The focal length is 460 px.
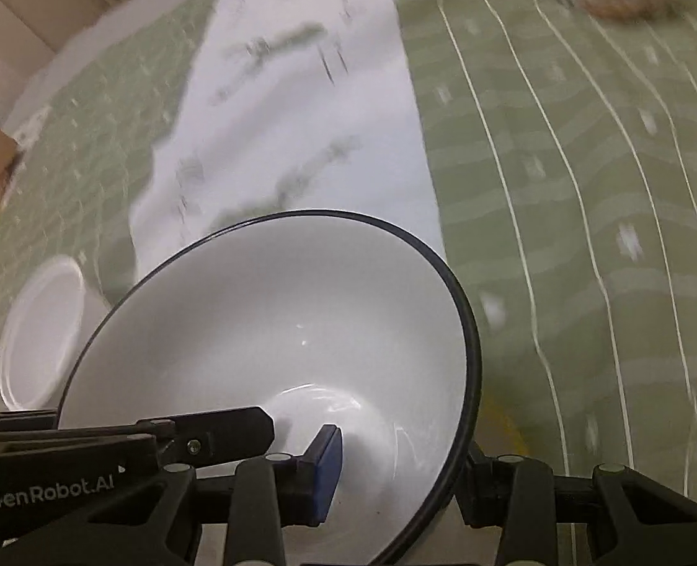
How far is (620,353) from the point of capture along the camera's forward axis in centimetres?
19.9

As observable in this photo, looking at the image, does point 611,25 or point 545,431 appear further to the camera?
point 611,25

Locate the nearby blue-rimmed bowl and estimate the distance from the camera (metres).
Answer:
(274, 319), 0.167 metres

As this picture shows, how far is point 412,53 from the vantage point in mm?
408

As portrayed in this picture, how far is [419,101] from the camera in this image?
1.218 feet

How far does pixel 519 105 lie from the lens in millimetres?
328

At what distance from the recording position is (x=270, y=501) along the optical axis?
0.075 metres

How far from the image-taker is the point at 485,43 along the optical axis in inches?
14.80

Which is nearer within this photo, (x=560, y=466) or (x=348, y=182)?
(x=560, y=466)

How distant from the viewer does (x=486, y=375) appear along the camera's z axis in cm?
25.4

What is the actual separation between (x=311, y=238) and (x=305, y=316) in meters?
0.028

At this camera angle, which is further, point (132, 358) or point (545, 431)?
point (545, 431)

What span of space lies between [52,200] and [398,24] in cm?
58.1

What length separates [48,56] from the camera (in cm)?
147.2

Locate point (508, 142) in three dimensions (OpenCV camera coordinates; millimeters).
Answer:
(115, -106, 316)

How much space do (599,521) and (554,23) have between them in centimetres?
43.9

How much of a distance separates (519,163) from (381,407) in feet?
0.754

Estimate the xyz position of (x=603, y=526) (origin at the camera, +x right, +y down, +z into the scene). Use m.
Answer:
(0.045, 0.043, 0.065)
